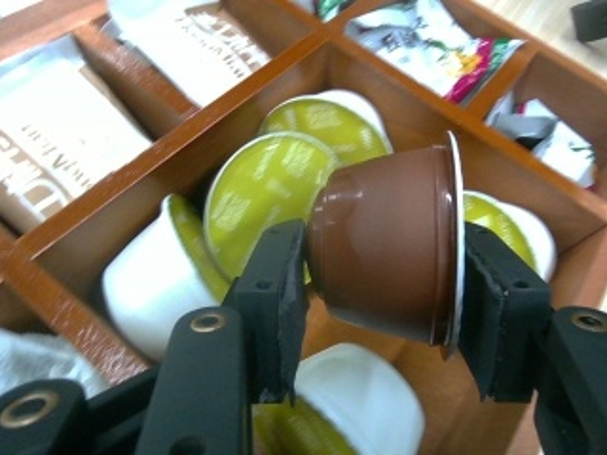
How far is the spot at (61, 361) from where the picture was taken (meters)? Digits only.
0.11
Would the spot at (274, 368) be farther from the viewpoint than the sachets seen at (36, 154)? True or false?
False.
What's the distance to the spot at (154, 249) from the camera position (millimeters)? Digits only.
115
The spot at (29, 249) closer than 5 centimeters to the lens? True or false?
False.
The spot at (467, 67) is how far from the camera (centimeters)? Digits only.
17
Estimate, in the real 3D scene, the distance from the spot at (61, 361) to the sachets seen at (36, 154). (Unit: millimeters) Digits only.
67
